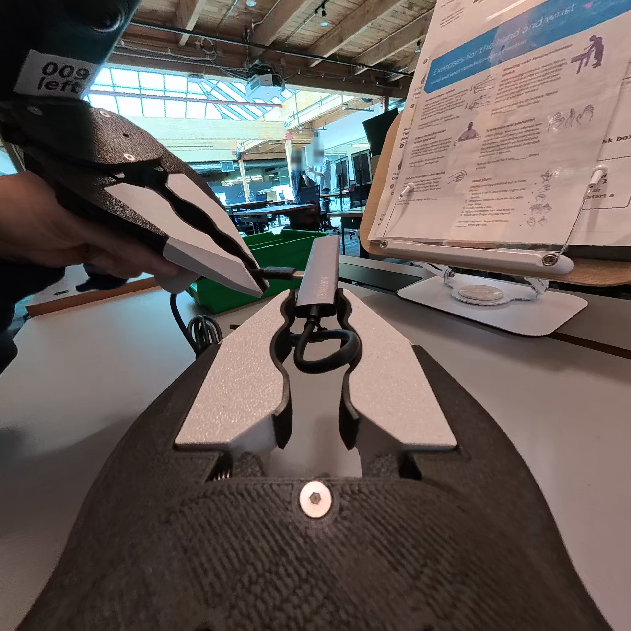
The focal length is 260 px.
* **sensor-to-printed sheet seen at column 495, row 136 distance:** 311 millimetres
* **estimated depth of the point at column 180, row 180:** 185 millimetres
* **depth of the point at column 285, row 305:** 118 millimetres
